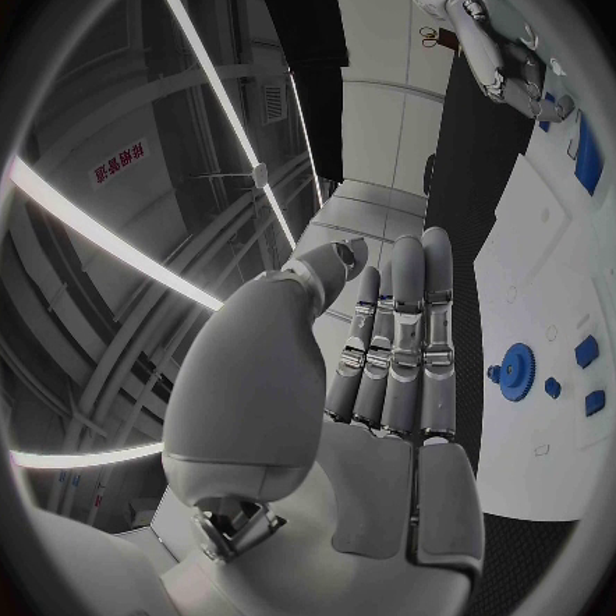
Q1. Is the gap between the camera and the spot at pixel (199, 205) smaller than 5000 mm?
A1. yes

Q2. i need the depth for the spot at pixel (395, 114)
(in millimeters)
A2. 1064 mm.

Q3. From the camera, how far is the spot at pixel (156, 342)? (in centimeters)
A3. That's 168.6 cm.

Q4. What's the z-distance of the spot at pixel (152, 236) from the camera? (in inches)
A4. Close to 62.5 in.

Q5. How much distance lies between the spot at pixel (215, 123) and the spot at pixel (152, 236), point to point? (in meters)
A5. Close to 1.520 m.

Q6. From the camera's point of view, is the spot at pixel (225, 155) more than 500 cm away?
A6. no

